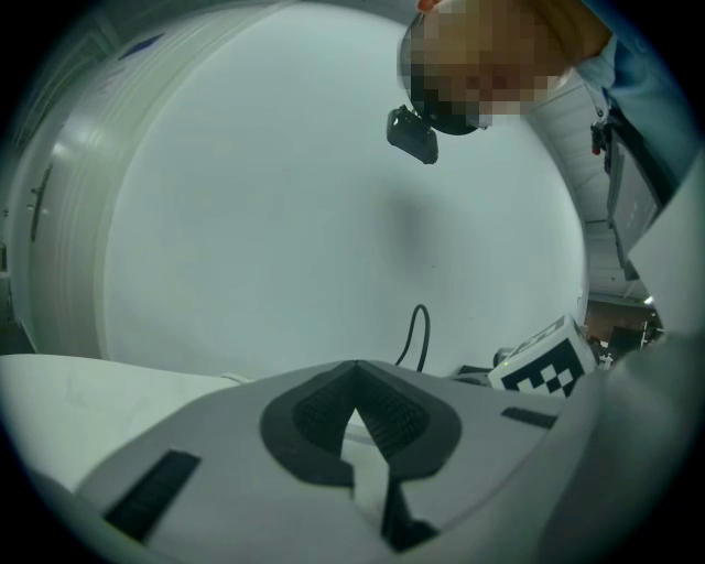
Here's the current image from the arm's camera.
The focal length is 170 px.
The depth of the surface at 307,228 is 248 mm.
The camera sees the surface at 432,209 at a depth of 280 mm.
The estimated depth of the surface at 339,205 from the camera is 251 mm.
Along the optical axis, the surface at 455,301 lies beyond the surface at 239,237 by 89 mm.
Relative to the camera, the surface at 219,170 sits at a depth of 198 mm.
The camera's distance to the surface at 351,180 comes out to 247 mm.
Taking depth into account, the surface at 219,170 and the surface at 307,228 are 186 mm apart.
Measured in 3D, the distance from the surface at 239,237 to the surface at 432,209 is 337 mm.
